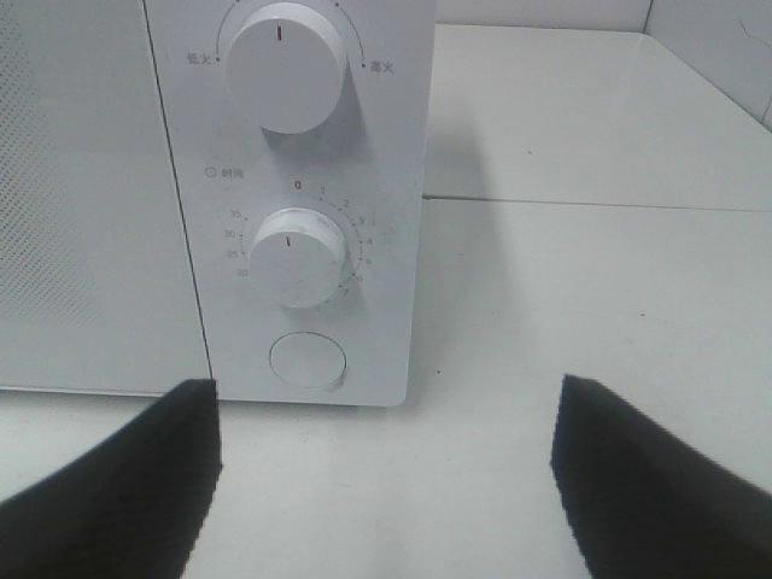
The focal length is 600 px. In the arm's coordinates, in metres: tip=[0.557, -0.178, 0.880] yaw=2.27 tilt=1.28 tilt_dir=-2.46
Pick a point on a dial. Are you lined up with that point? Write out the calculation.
Dial: pixel (287, 60)
Spot straight below the gripper: below the picture
Error right in the picture ≈ -0.032 m
Error up in the picture ≈ 0.109 m
Picture right, in the arm's axes = (cos(yaw), sin(yaw)) = (cos(2.27), sin(2.27)) = (-0.644, 0.765)
Picture up, in the arm's axes = (-sin(yaw), cos(yaw)) = (-0.765, -0.644)
Move = error right · picture right + error up · picture up = -0.032 · (-0.644, 0.765) + 0.109 · (-0.765, -0.644) = (-0.063, -0.095) m
Goal = tip + move = (0.557, -0.178) + (-0.063, -0.095) = (0.494, -0.273) m
Length of the move = √((-0.063)² + (-0.095)²) = 0.114 m
Lined up (within 0.02 m)? 0.114 ≥ 0.02, so no
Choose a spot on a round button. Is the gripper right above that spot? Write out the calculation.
Round button: pixel (309, 361)
Spot straight below the gripper: below the picture
Error right in the picture ≈ -0.025 m
Error up in the picture ≈ 0.116 m
Picture right, in the arm's axes = (cos(yaw), sin(yaw)) = (cos(2.27), sin(2.27)) = (-0.644, 0.765)
Picture up, in the arm's axes = (-sin(yaw), cos(yaw)) = (-0.765, -0.644)
Move = error right · picture right + error up · picture up = -0.025 · (-0.644, 0.765) + 0.116 · (-0.765, -0.644) = (-0.073, -0.094) m
Goal = tip + move = (0.557, -0.178) + (-0.073, -0.094) = (0.484, -0.272) m
Length of the move = √((-0.073)² + (-0.094)²) = 0.119 m
Lined up (within 0.02 m)? 0.119 ≥ 0.02, so no
